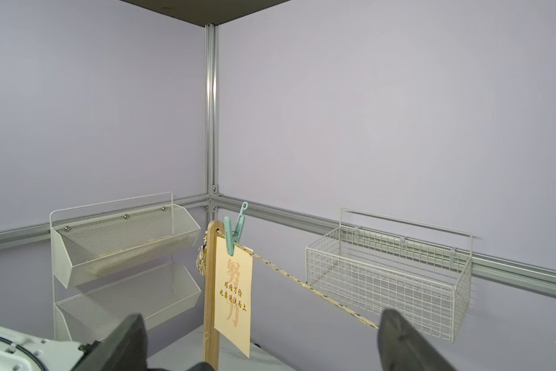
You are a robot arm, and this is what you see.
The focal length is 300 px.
How far do the fingertips need to slide left or right to match up with the teal plastic clothespin (centimeters)? Just the number. Positive means right.

-4.3

Does the TCP fall short of the teal plastic clothespin after 20 cm along its heading? (Y/N)

Y

